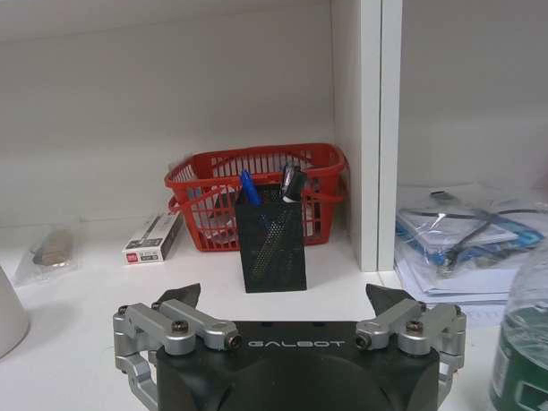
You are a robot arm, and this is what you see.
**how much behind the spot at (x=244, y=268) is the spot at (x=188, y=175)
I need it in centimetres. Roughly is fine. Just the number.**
17

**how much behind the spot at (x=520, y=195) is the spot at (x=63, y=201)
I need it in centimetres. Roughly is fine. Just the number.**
11

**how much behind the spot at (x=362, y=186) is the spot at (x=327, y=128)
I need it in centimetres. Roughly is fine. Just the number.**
21

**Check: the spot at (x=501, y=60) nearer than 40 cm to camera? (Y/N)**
N.

